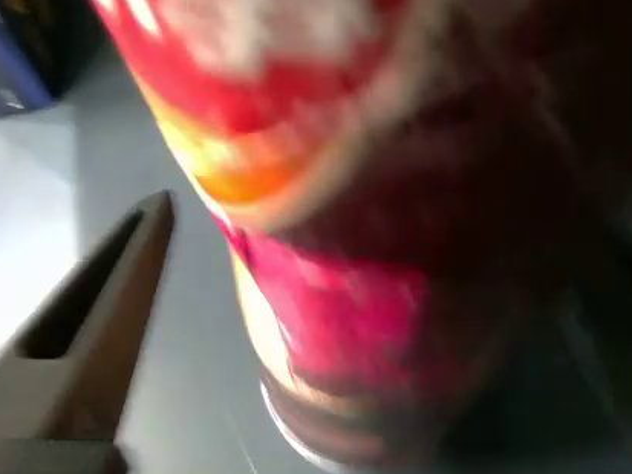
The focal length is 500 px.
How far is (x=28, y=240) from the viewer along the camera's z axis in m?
0.227

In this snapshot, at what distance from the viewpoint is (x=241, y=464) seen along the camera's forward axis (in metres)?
0.173

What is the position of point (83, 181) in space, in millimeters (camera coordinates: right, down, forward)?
(-112, -27, 243)

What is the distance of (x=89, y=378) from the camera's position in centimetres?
7.9

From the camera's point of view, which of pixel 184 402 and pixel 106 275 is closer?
pixel 106 275

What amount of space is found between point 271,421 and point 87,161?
0.519 ft

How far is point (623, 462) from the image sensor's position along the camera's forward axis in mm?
165

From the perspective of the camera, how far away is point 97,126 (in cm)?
26.2

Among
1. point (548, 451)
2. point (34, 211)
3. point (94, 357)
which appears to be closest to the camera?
point (94, 357)

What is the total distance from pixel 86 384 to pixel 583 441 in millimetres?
162

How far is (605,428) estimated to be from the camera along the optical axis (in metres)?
0.170

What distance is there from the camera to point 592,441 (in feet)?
0.553

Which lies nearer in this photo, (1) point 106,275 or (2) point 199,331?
(1) point 106,275

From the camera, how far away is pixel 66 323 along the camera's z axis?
0.085 metres

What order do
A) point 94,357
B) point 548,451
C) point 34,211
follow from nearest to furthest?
point 94,357 → point 548,451 → point 34,211

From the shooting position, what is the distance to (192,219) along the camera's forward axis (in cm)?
23.0

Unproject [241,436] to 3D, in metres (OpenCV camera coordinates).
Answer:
(-0.026, 0.070, 0.178)

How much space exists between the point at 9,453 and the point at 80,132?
22.9cm

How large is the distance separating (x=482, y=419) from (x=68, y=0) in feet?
1.081

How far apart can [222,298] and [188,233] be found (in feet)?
0.123

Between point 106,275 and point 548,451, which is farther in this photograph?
point 548,451

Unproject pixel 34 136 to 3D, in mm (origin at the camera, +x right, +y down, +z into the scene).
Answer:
(-145, -52, 260)
